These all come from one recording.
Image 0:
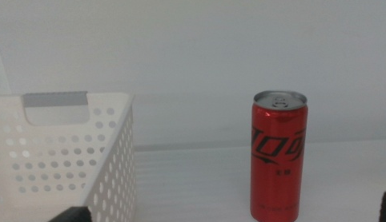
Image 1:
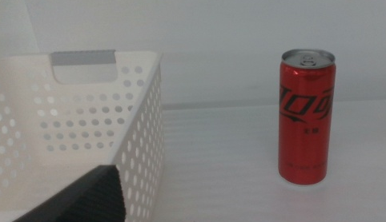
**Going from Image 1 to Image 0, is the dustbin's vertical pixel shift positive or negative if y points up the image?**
Negative

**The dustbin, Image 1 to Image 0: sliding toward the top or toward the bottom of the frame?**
Toward the bottom

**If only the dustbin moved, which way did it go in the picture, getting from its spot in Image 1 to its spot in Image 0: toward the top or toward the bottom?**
Toward the bottom

